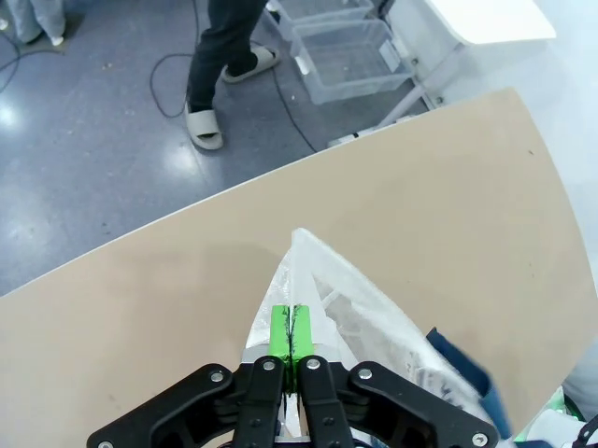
camera depth of pixel column 370, row 181 (cm): 43.9
deeper object, pixel column 355, row 71 vs the table at column 421, row 206: pixel column 355, row 71
farther of pixel column 104, row 94 and pixel column 137, row 278: pixel column 104, row 94
pixel column 399, row 112 z-depth (cm): 126.2
depth reading for pixel column 77, row 414 (cm): 30.4
pixel column 39, row 74 camera range (cm): 116.8
